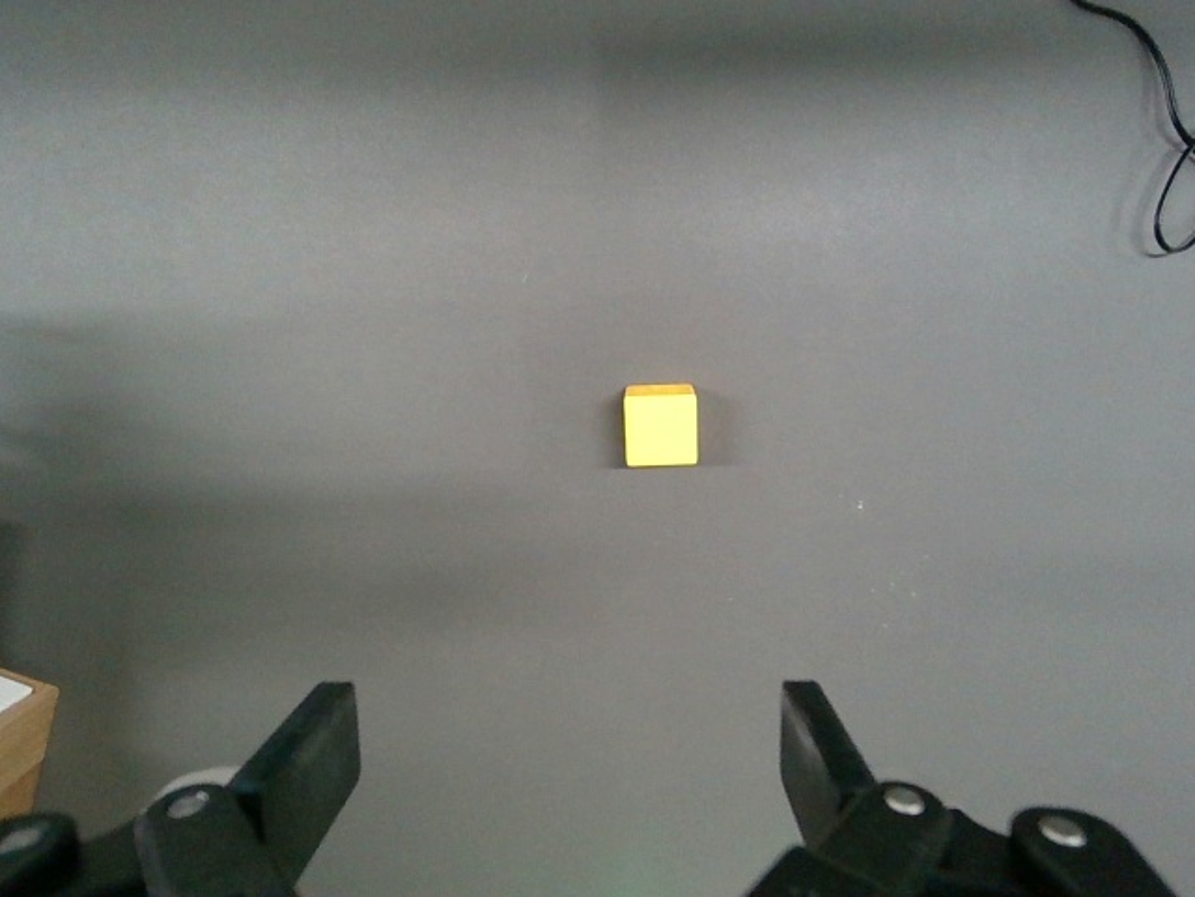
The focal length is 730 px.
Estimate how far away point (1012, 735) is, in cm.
59.8
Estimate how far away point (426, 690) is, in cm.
61.7
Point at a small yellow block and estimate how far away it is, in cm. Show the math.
Position in the image: (658, 410)
Endpoints: (660, 385), (660, 466)
Apparent span = 466 - 385 = 81 px
True span: about 5.6 cm
Distance = focal length * true span / apparent span = 730 * 5.6 / 81 = 50.5 cm
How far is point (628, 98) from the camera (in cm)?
50.5
